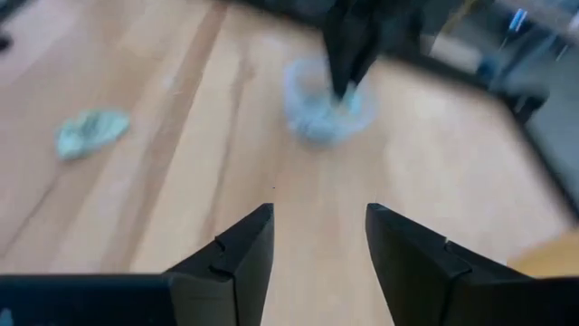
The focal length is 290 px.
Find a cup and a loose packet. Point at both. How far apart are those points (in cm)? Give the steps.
Cup: pixel (327, 102), depth ≈ 31.9 cm
Loose packet: pixel (90, 133), depth ≈ 23.3 cm
Gap across the image ≈ 20.5 cm
Depth gap = 31.9 - 23.3 = 8.6 cm
Distance = √(gap across the image² + depth gap²) = √(20.5² + 8.6²) = 22.2 cm
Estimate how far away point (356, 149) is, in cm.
34.8
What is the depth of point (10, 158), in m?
0.204
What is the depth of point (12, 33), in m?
0.265
